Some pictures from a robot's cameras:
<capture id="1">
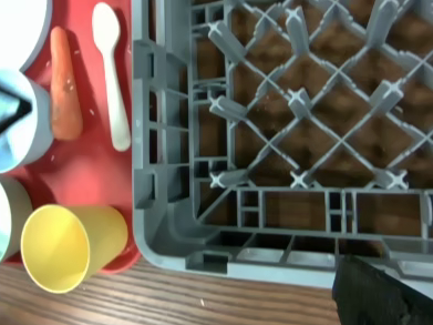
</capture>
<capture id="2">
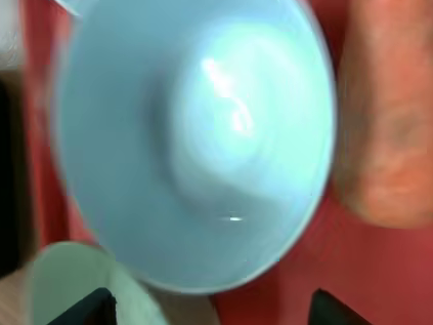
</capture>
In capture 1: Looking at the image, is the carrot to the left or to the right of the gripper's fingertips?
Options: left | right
left
